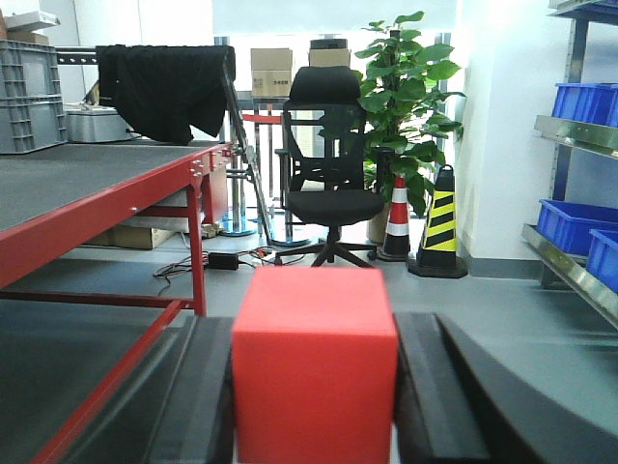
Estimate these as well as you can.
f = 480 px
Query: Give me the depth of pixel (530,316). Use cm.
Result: 221.8 cm
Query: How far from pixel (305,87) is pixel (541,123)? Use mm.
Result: 1240 mm
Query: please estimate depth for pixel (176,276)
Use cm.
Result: 270.4 cm
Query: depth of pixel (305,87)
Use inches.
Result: 107.1 in
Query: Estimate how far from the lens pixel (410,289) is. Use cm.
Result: 250.4 cm
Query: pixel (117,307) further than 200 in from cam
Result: no
